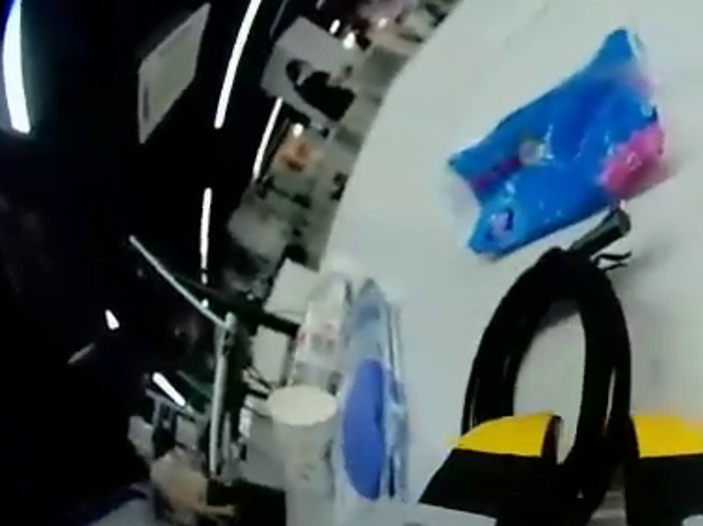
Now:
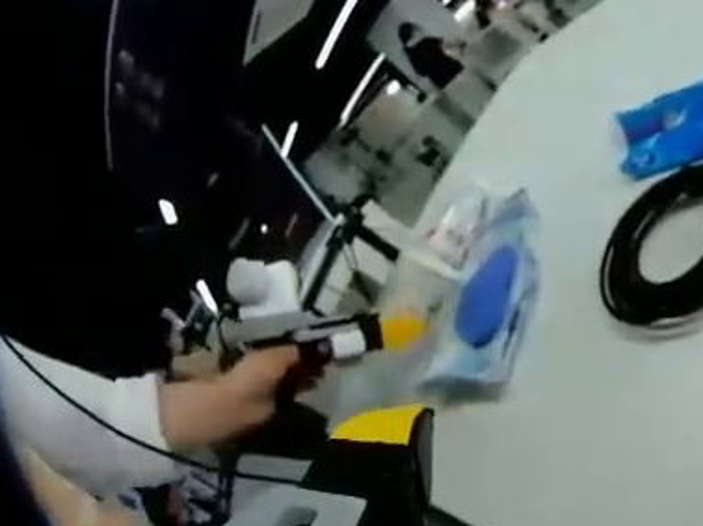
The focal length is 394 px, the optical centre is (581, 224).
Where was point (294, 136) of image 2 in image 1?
[211, 203]
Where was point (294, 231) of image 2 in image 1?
[200, 336]
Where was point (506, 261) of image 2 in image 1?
[374, 382]
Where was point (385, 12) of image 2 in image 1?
[274, 53]
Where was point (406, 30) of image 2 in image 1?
[293, 69]
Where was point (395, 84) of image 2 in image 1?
[298, 125]
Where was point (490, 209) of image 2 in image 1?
[353, 300]
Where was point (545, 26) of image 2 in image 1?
[430, 34]
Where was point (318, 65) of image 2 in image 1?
[218, 125]
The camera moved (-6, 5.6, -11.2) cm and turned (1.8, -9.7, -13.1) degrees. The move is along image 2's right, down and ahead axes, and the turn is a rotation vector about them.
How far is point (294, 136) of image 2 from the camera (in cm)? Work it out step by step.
In image 1: (211, 203)
Lens distortion: too large to triangulate
Estimated depth ≈ 425.6 cm
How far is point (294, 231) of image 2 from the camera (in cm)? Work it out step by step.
In image 1: (200, 336)
Lens distortion: too large to triangulate
Estimated depth ≈ 70.3 cm
